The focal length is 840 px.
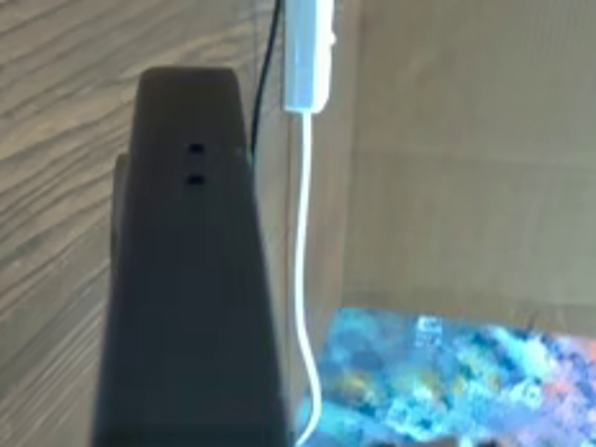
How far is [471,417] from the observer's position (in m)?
1.165

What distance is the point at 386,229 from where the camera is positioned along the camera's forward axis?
1.091 metres

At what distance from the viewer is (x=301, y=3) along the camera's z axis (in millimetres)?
602

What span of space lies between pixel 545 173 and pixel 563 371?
0.879 feet

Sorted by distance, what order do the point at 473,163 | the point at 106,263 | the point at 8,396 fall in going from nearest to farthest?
the point at 8,396 < the point at 106,263 < the point at 473,163

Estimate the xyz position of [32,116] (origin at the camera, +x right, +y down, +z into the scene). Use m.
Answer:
(-0.085, -0.034, 0.262)

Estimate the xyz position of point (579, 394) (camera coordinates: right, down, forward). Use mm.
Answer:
(357, 222, 1117)

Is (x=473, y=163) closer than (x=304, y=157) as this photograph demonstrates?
No

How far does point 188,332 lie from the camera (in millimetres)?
72

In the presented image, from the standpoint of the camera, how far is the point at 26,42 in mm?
255

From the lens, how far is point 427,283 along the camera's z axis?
3.626 ft

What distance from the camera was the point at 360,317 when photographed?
1147 millimetres

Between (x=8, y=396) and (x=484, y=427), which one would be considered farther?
(x=484, y=427)

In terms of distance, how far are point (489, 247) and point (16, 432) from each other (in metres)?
0.864

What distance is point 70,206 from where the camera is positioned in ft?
0.970

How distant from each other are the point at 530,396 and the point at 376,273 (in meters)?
0.260

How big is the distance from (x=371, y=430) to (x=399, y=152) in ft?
1.362

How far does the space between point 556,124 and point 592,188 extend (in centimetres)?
8.7

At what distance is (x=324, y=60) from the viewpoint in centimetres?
63.7

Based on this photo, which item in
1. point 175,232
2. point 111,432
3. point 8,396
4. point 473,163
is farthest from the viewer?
point 473,163

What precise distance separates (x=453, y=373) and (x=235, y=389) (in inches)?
43.87

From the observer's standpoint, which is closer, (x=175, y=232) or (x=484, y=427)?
(x=175, y=232)

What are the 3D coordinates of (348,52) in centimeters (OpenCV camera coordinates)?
(5.0, -18.2, 92.9)
